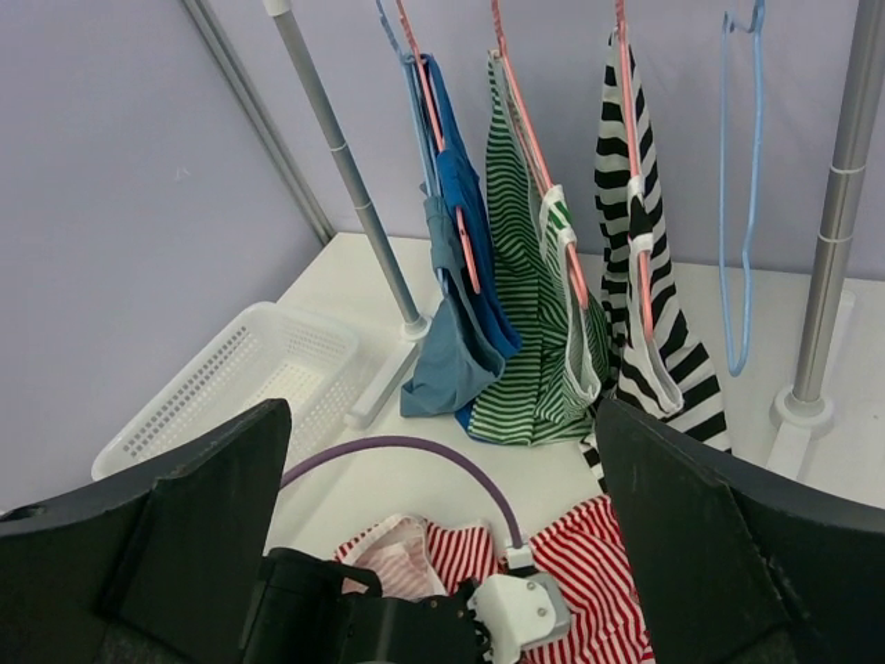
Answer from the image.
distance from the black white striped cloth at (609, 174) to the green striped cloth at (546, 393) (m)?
A straight line from the black white striped cloth at (609, 174) to the green striped cloth at (546, 393) would be 0.263 metres long.

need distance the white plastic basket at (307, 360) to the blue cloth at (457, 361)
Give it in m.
The 3D distance between the white plastic basket at (307, 360) and the blue cloth at (457, 361) comes to 0.281 metres.

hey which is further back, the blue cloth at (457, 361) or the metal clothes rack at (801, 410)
Looking at the blue cloth at (457, 361) and the metal clothes rack at (801, 410), the one further back is the blue cloth.

